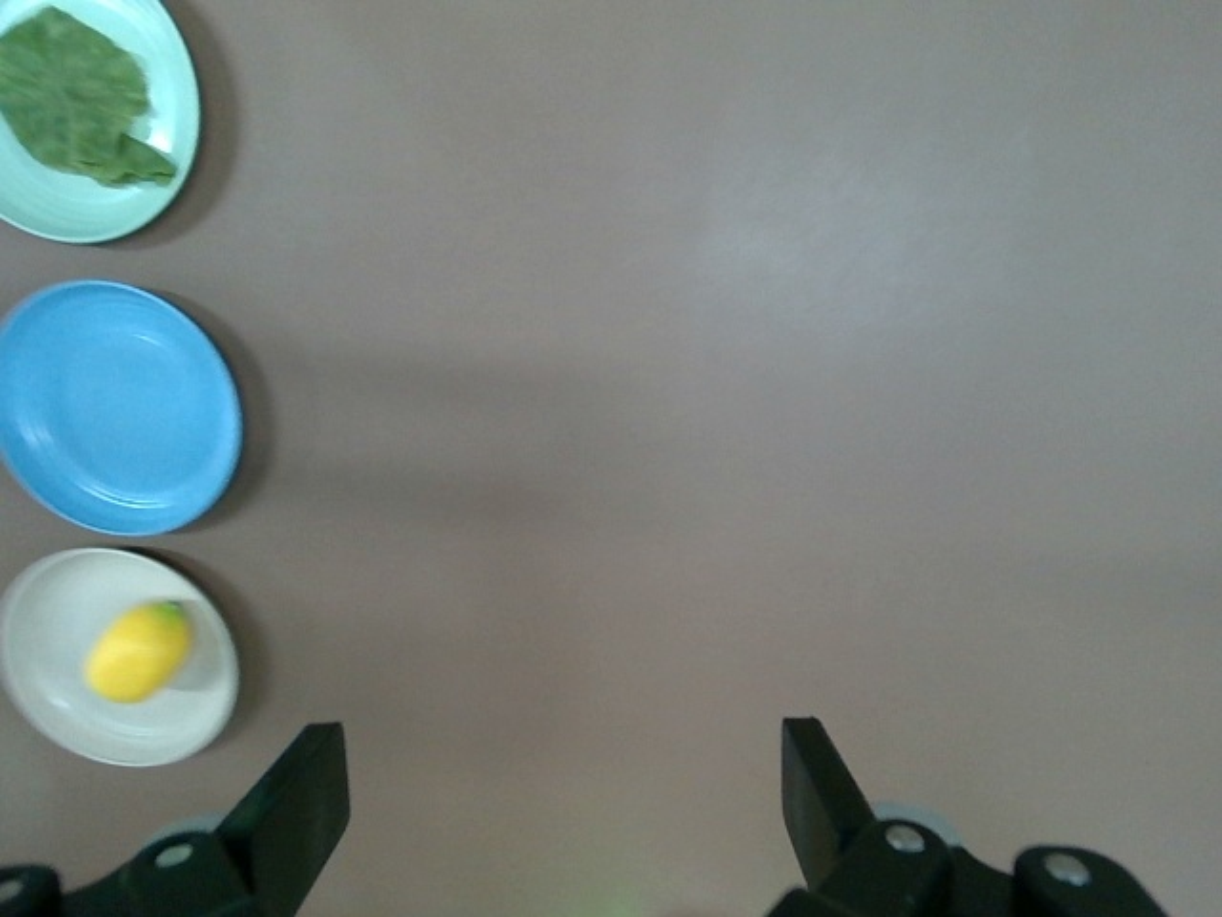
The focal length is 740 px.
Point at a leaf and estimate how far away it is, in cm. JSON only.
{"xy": [73, 90], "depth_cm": 51.7}
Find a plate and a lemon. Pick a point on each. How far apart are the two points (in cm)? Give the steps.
Plate: at (121, 415), depth ≈ 58.1 cm
Lemon: at (134, 660), depth ≈ 56.4 cm
Gap in the image plane ≈ 19.1 cm
Depth gap = 58.1 - 56.4 = 1.7 cm
Distance = √(gap in the image plane² + depth gap²) = √(19.1² + 1.7²) = 19.2 cm
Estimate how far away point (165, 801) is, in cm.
66.8
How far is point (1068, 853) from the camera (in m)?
0.098
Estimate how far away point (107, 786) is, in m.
0.667
